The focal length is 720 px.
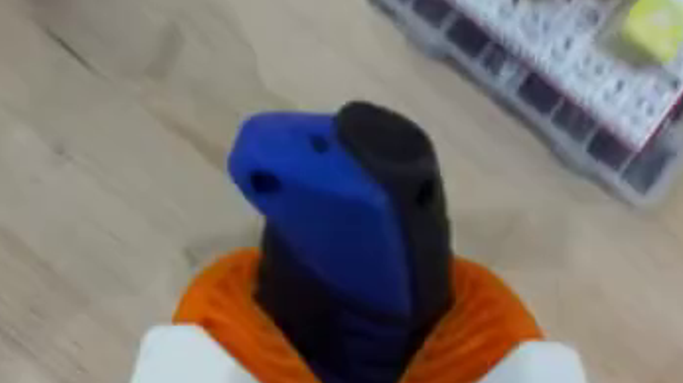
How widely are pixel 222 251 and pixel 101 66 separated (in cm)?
11.6

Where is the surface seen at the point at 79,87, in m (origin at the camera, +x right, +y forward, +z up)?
(-0.137, 0.379, 0.054)

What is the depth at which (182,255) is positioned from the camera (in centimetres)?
38.1

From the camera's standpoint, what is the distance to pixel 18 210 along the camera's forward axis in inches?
14.57

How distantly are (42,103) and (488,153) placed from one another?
242 millimetres

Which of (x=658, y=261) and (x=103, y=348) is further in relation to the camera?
(x=658, y=261)

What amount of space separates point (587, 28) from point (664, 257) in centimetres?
14.3

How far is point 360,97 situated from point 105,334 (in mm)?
185

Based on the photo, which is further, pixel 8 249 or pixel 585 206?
pixel 585 206

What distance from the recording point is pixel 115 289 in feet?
1.229

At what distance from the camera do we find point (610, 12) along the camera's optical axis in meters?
0.387

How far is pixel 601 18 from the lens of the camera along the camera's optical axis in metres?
0.387

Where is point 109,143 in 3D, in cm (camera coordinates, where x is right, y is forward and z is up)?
(-12.2, 37.9, 2.5)

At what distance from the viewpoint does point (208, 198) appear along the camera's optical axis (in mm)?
385

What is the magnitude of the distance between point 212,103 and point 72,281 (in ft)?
0.388

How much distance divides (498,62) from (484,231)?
0.094 metres

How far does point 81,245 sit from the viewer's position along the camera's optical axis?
0.374 m

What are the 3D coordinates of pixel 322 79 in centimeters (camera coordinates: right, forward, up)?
(-1.0, 39.8, 6.1)

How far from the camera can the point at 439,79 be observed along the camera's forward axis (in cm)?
40.8

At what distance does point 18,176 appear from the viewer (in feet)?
1.218

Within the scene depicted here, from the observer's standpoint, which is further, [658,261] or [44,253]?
[658,261]
